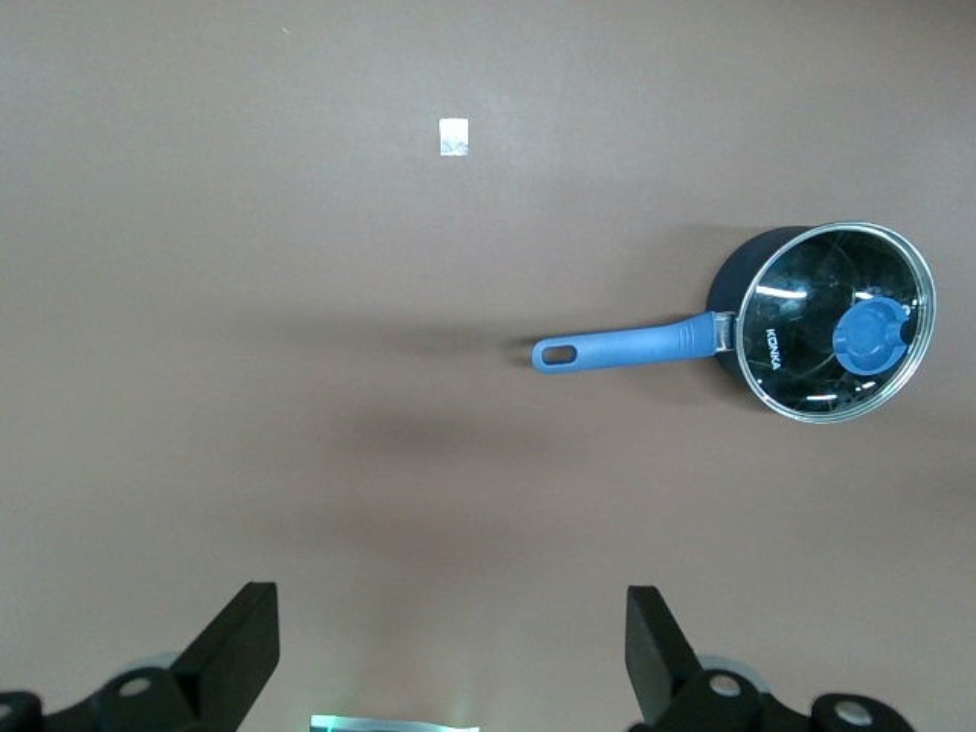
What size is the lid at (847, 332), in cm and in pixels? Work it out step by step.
Actual size ≈ 15.6 cm
Edges: (773, 258), (900, 385)
Size in pixels = √((900 − 773)² + (385 − 258)²) = 180 px
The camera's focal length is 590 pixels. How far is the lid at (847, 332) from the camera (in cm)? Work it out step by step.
Distance from the camera = focal length × actual size ÷ size in pixels = 590 × 15.6 ÷ 180 = 51.1 cm
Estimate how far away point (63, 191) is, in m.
0.516
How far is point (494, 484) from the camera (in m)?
0.605
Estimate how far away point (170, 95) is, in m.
0.501
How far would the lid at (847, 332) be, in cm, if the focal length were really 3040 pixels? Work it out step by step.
Distance from the camera = focal length × actual size ÷ size in pixels = 3040 × 15.6 ÷ 180 = 263.5 cm
